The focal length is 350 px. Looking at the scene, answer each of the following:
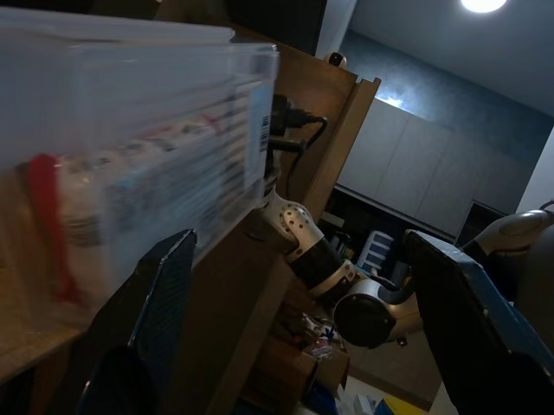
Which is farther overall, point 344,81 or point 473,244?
point 344,81

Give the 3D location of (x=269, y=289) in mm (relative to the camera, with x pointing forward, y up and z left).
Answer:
(863, -206, 25)

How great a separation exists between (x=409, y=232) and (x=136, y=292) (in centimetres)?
7.9

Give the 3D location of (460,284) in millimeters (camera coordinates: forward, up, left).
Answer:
(78, -18, -41)

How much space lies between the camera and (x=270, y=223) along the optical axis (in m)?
0.440

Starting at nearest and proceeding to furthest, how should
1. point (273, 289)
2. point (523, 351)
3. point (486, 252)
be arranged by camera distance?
point (523, 351) < point (486, 252) < point (273, 289)

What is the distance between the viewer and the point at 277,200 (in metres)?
0.450

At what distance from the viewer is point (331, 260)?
43.6cm

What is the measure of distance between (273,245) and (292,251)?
0.082 ft

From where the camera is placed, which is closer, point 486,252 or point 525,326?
point 525,326

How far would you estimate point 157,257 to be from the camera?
0.081 m

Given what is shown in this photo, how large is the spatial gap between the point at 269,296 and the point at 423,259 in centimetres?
79.9

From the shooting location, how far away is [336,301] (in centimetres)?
41.0

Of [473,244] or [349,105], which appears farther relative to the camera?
[349,105]

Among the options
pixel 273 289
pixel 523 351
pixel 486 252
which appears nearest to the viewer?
pixel 523 351

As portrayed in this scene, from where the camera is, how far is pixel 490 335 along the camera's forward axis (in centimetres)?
6.8

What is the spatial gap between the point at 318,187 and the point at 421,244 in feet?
2.529

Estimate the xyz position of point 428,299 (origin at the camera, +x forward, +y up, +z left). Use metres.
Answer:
(0.092, -0.025, -0.039)

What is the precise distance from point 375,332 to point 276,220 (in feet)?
0.570

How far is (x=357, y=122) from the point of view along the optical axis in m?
0.882

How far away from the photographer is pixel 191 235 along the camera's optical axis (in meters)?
0.100

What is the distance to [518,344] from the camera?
0.064 meters
